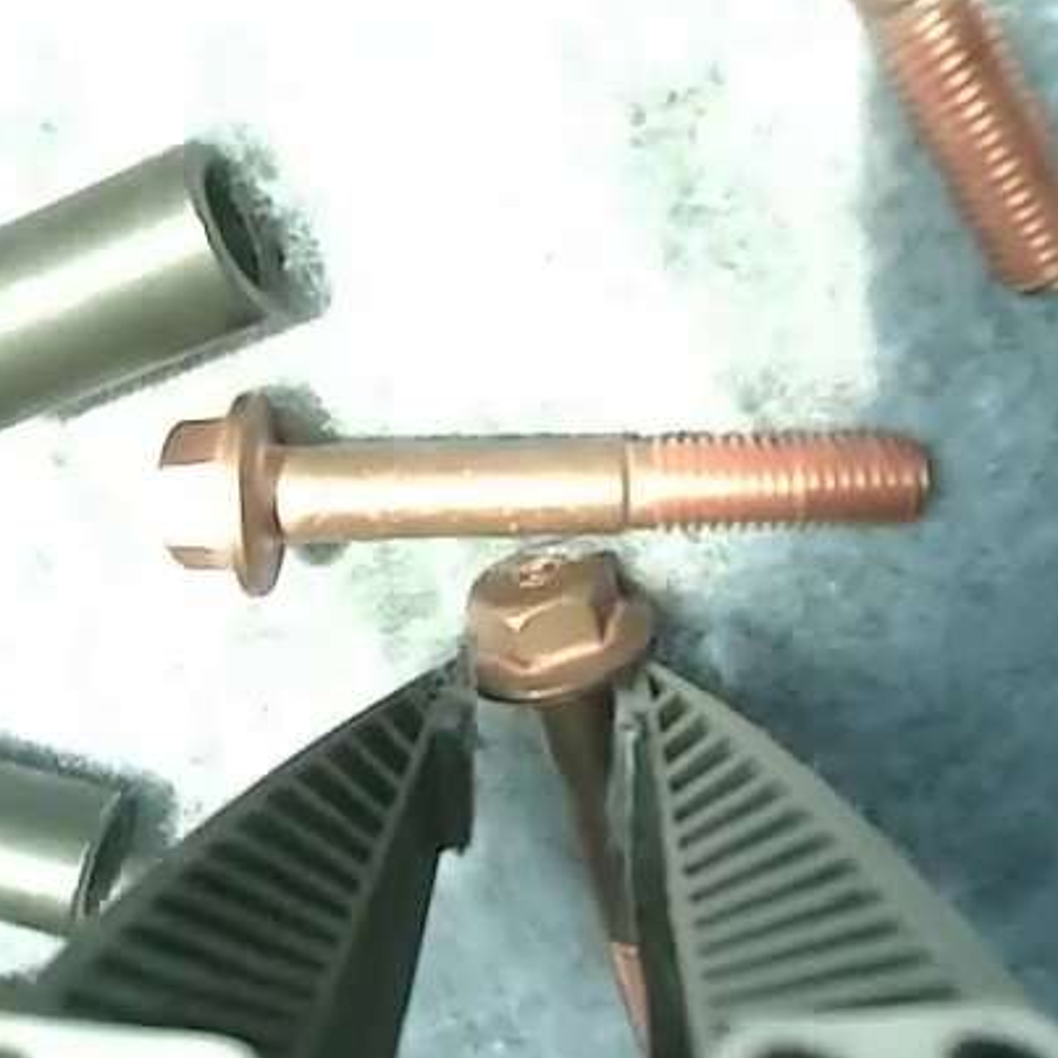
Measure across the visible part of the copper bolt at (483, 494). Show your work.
Actual size ≈ 7.4 cm
Edges: (161, 494), (928, 494)
Size in the image = 928 − 161 = 767 px
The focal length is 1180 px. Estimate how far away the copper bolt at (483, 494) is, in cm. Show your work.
Depth = focal length × actual size ÷ size in the image = 1180 × 7.4 ÷ 767 = 11.4 cm
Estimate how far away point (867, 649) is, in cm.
12.9
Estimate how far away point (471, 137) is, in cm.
11.2
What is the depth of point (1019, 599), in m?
0.126
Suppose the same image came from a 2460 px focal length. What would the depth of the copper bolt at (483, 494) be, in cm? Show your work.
Depth = focal length × actual size ÷ size in the image = 2460 × 7.4 ÷ 767 = 23.7 cm
